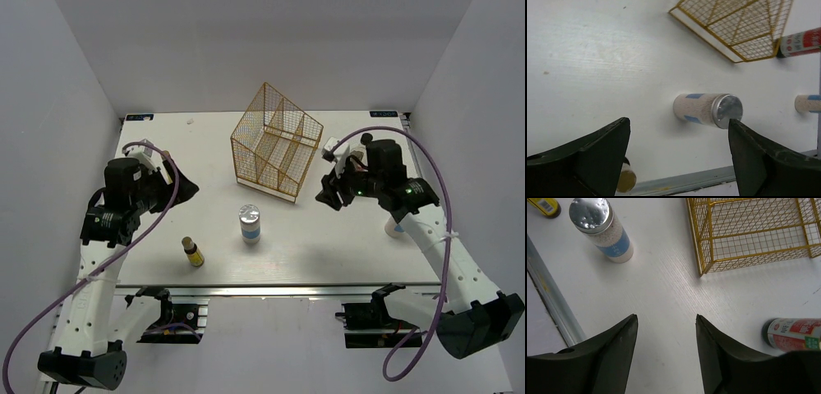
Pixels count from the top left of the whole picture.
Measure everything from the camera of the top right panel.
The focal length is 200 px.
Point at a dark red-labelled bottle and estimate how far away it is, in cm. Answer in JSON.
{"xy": [810, 39], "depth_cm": 50.3}
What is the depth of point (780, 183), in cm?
6.6
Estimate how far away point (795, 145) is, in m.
0.673
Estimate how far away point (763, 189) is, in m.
0.080
